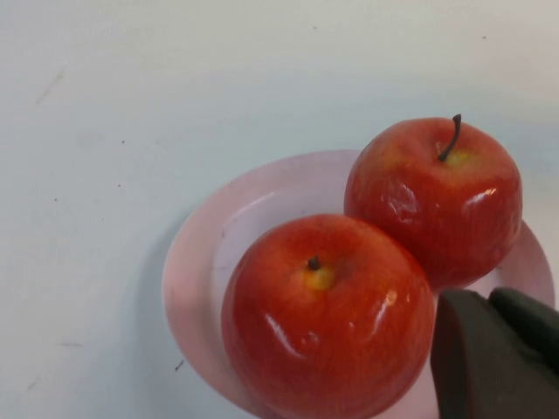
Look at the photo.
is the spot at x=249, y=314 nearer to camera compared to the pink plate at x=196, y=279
yes
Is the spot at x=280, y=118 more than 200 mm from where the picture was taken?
yes
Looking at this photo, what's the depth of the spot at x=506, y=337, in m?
roughly 0.089 m
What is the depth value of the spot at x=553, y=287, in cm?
roughly 23.9 cm
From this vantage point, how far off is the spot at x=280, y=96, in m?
roughly 0.421 m
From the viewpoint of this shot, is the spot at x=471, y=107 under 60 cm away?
yes
